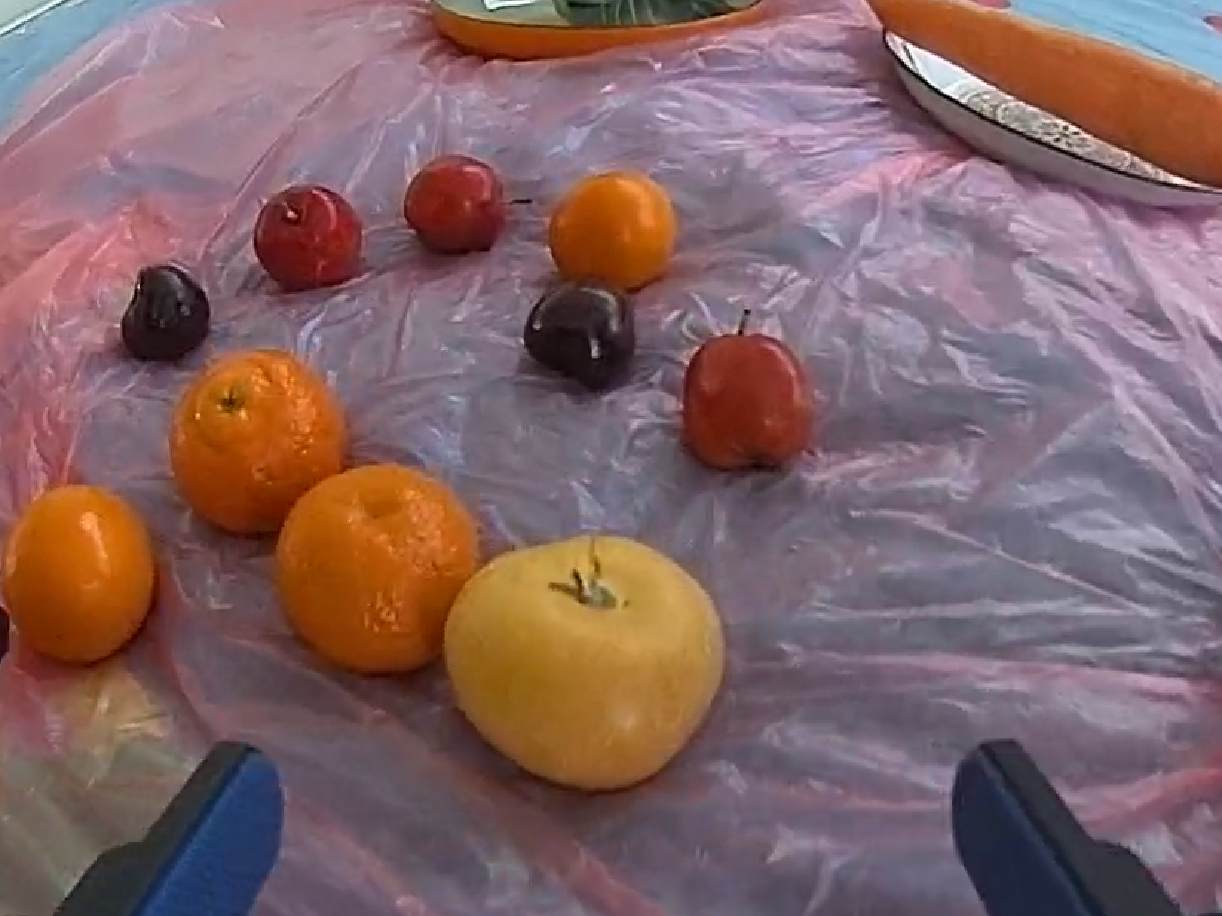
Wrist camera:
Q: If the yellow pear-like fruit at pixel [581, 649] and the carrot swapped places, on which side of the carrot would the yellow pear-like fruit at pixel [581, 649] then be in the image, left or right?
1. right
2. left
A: 1
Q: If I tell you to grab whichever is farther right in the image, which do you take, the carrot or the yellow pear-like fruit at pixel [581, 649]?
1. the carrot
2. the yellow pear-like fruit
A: 1
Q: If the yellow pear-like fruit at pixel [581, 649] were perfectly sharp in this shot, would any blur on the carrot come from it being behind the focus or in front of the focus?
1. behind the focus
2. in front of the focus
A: 1
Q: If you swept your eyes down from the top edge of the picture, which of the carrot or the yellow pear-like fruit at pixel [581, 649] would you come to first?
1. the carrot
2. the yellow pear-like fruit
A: 1
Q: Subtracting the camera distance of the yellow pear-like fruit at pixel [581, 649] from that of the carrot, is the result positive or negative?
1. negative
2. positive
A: 2
